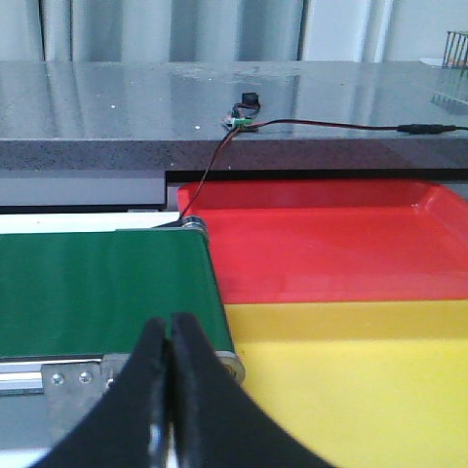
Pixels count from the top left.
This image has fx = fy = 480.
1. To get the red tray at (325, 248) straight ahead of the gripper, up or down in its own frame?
Down
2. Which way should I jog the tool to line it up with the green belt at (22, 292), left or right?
Left
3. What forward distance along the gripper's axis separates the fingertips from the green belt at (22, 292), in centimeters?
Approximately 19.0 centimeters
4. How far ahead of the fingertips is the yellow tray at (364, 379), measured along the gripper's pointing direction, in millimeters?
Approximately 188 millimeters
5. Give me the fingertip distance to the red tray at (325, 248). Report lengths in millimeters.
Approximately 439 millimeters
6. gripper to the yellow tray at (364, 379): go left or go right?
Right
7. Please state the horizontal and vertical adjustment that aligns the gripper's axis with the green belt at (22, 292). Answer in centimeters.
Left by 10.1 centimeters / down by 8.8 centimeters
